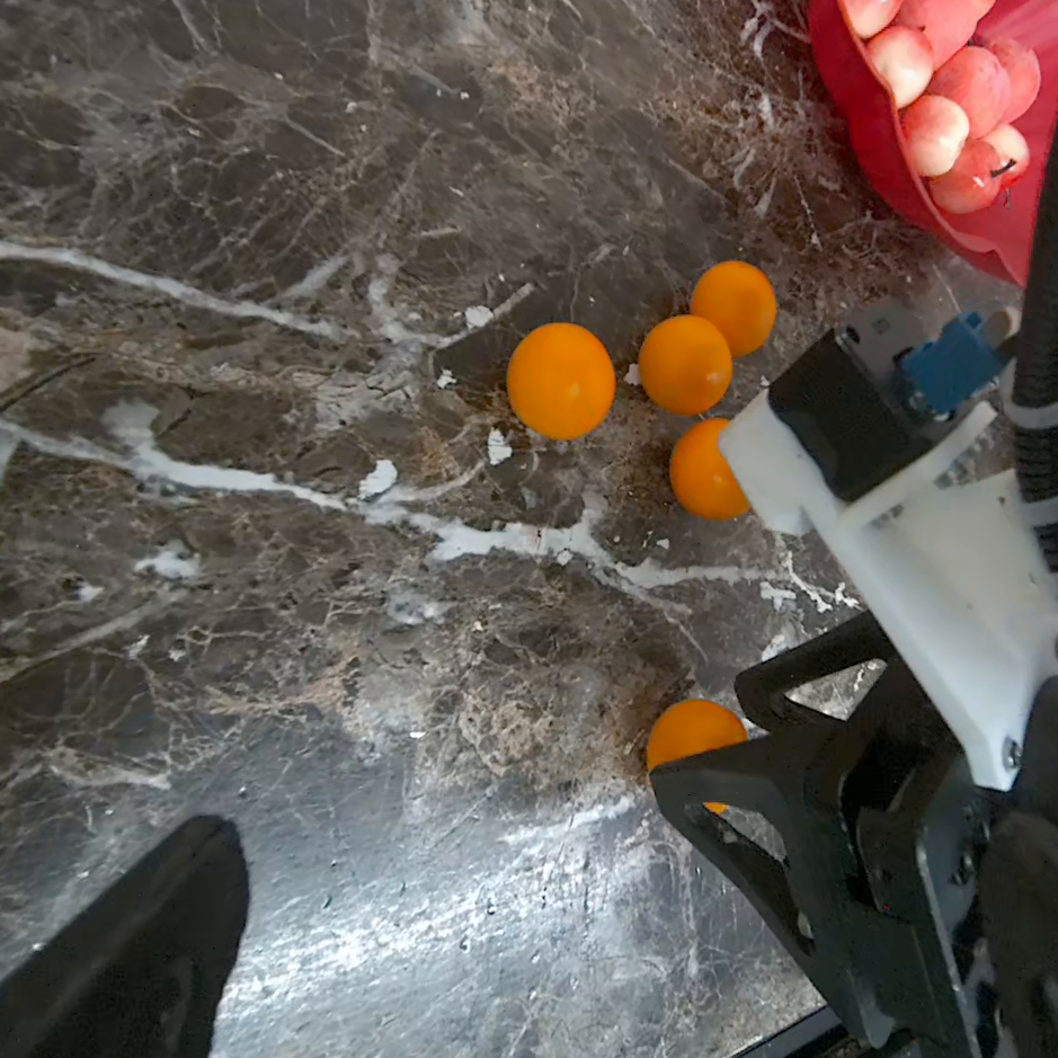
**Question:** Robot gripper fingers open to 3in: is the small orange fruit at x=557, y=367 too wide to fit between them?
[1] No
[2] Yes
**Answer:** [1]

**Question:** If the robot picked up the marble and carried it over to the small orange fruit at x=557, y=367, would it move up or down in the image?
[1] down
[2] up
**Answer:** [1]

**Question:** To reach the small orange fruit at x=557, y=367, which way would the marble need to slide across the image, right or left?
[1] right
[2] left
**Answer:** [1]

